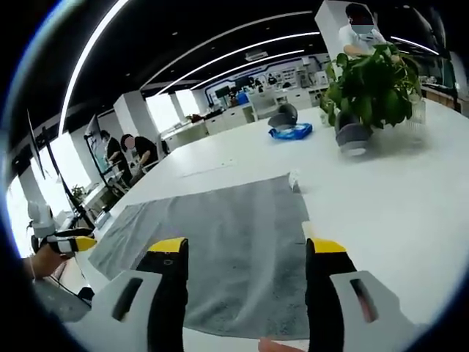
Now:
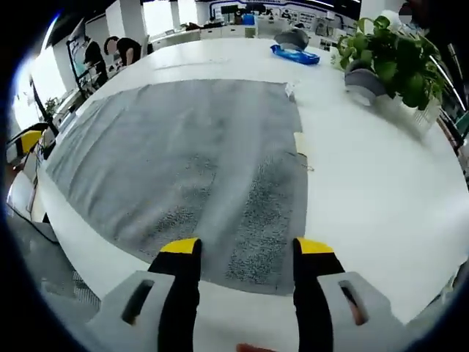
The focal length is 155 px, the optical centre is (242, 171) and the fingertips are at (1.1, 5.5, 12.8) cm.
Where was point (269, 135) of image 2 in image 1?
[282, 232]
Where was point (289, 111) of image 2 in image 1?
[296, 203]
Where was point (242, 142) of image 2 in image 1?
[264, 244]
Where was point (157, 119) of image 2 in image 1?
[193, 232]
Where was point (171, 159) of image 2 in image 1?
[214, 265]
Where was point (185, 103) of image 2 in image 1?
[213, 216]
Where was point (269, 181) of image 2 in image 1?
[287, 268]
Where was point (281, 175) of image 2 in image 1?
[295, 262]
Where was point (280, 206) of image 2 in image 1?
[297, 283]
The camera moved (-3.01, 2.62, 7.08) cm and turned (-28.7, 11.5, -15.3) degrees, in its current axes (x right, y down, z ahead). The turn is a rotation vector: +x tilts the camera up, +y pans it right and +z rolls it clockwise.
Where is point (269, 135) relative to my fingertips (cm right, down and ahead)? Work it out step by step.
Match in image 1: (282, 232)
Lens distortion: too large to triangulate
Depth ≈ 18.9 cm
Right of the camera ≈ 3.4 cm
Down from the camera ≈ -4.5 cm
From the fingertips = (right, down, depth) - fingertips = (3.4, -4.5, 18.9) - (1.1, 5.5, 12.8) = (2.3, -10.0, 6.1) cm
Between the fingers? no
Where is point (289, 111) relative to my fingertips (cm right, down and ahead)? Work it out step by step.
Match in image 1: (296, 203)
Lens distortion: too large to triangulate
Depth ≈ 21.8 cm
Right of the camera ≈ 7.3 cm
Down from the camera ≈ -9.2 cm
From the fingertips = (right, down, depth) - fingertips = (7.3, -9.2, 21.8) - (1.1, 5.5, 12.8) = (6.2, -14.7, 9.0) cm
Between the fingers? no
